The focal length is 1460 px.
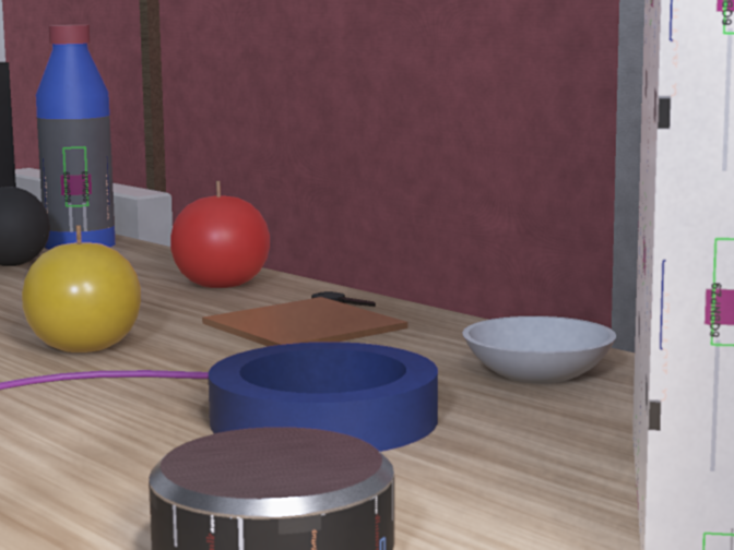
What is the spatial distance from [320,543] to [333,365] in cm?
23.5

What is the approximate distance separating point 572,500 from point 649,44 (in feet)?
0.576

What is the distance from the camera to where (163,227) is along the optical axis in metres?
2.244

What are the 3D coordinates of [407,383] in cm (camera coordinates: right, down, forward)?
(1.8, 4.8, 64.0)

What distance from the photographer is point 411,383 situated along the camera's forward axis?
25.19 inches

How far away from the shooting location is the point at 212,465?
0.501 meters

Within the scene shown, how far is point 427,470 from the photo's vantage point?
59.9 cm

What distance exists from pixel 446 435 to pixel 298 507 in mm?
186

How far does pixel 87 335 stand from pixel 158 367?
43 millimetres

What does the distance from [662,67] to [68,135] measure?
0.697 m

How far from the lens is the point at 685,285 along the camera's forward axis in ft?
1.508

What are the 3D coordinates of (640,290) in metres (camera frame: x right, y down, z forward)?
(0.108, 0.006, 0.579)

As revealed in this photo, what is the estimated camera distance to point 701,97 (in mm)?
447

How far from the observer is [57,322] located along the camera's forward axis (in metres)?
0.765

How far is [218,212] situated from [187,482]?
458 millimetres

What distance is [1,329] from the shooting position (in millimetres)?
849

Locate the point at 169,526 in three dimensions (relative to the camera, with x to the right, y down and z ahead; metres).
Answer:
(-0.065, 0.083, 0.481)

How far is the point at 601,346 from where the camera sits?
2.336 feet
